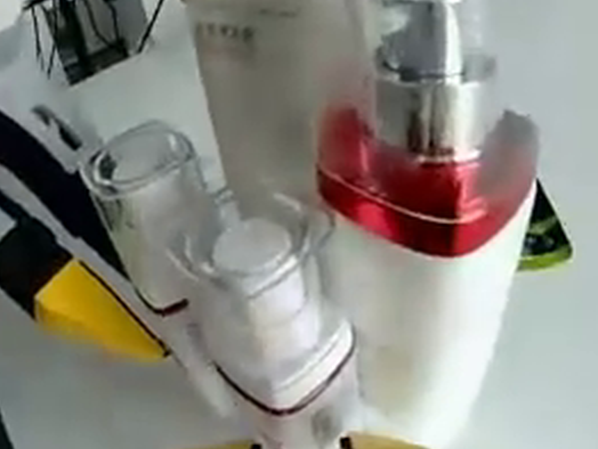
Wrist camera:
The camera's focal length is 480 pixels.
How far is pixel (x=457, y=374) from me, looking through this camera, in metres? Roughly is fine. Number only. 0.11
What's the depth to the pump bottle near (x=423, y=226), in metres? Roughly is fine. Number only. 0.08
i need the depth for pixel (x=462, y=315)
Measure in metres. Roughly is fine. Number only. 0.09
